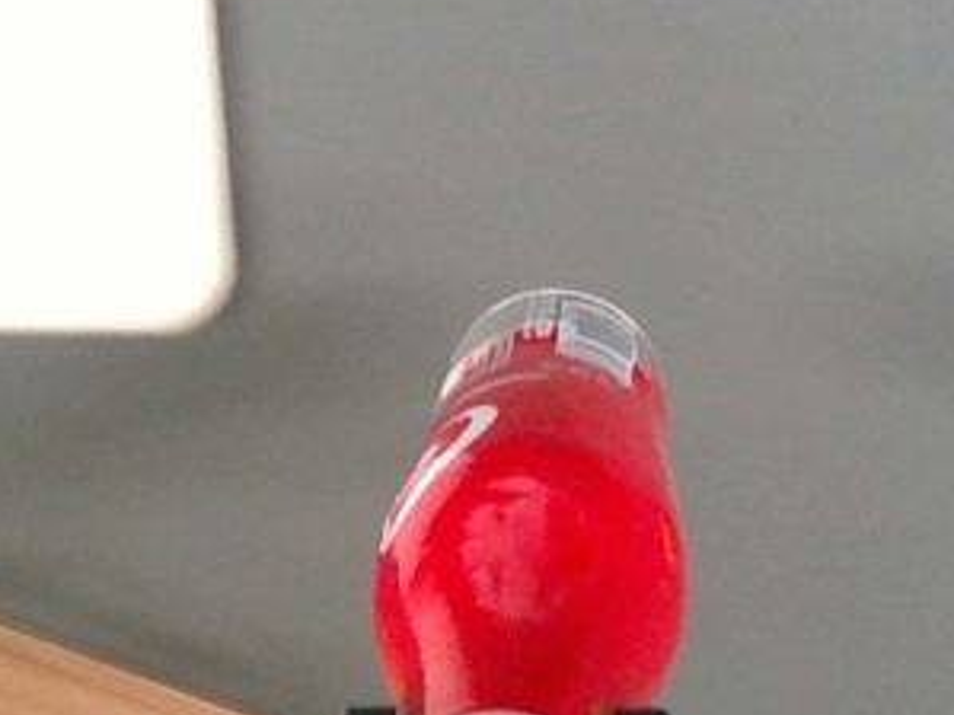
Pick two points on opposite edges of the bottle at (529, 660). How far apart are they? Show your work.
Real size ≈ 4.2 cm
Edges: (380, 659), (670, 662)
Apparent size = √((670 - 380)² + (662 - 659)²) = 290 px
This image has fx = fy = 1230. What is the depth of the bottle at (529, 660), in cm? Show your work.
Depth = focal length × real size / apparent size = 1230 × 4.2 / 290 = 17.8 cm
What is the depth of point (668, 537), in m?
0.190
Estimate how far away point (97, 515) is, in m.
0.559
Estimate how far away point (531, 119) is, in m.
0.500
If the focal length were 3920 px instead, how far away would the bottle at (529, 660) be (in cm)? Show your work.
Depth = focal length × real size / apparent size = 3920 × 4.2 / 290 = 56.8 cm
